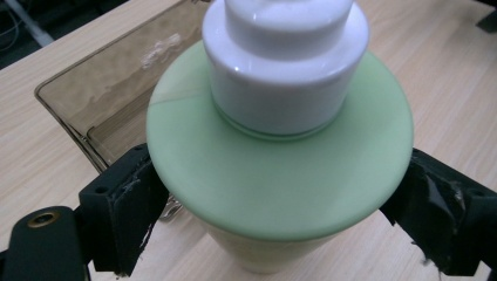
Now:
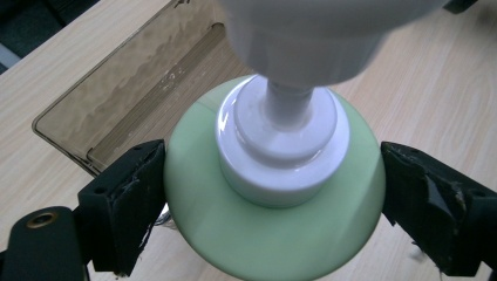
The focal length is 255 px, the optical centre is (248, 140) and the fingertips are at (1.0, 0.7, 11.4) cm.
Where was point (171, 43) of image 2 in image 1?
[188, 37]
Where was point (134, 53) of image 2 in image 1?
[147, 38]
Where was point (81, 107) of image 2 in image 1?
[89, 82]
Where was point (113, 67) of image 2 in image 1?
[125, 48]
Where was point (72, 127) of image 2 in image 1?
[77, 100]
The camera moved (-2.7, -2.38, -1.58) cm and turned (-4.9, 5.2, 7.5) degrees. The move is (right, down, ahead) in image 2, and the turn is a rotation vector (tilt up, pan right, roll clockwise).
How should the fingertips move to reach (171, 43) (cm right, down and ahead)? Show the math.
In image 1: (188, 37)
Lens distortion: small
Corrected for the turn = (188, 37) rotated by (4.9, -5.2, -7.5) degrees = (145, 18)
Parallax in x = 145 - 171 = -26 px
Pixels from centre = 145 - 248 = -103 px
Depth = (focal length * move right - pixels from centre * move ahead) / parallax = (255 * (-2.7) - (-103) * (-1.58)) / (-26) = (-688.5 - 162.74) / (-26) = -851.24 / (-26) = 32.7 cm
Right of the camera = (x - centre x) * depth / focal length = (171 - 248) * 32.7 / 255 = -9.9 cm
Down from the camera = (y - centre y) * depth / focal length = (43 - 140) * 32.7 / 255 = -12.4 cm
From the fingertips = (right, down, depth) - fingertips = (-9.9, -12.4, 32.7) - (1.0, 0.7, 11.4) = (-10.9, -13.1, 21.3) cm
Between the fingers? no
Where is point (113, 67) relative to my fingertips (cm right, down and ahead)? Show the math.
In image 1: (125, 48)
Lens distortion: small
Corrected for the turn = (125, 48) rotated by (4.9, -5.2, -7.5) degrees = (77, 37)
Parallax in x = 77 - 113 = -36 px
Pixels from centre = 77 - 248 = -171 px
Depth = (focal length * move right - pixels from centre * move ahead) / parallax = (255 * (-2.7) - (-171) * (-1.58)) / (-36) = (-688.5 - 270.18) / (-36) = -958.68 / (-36) = 26.6 cm
Right of the camera = (x - centre x) * depth / focal length = (113 - 248) * 26.6 / 255 = -14.1 cm
Down from the camera = (y - centre y) * depth / focal length = (67 - 140) * 26.6 / 255 = -7.6 cm
From the fingertips = (right, down, depth) - fingertips = (-14.1, -7.6, 26.6) - (1.0, 0.7, 11.4) = (-15.1, -8.3, 15.2) cm
Between the fingers? no
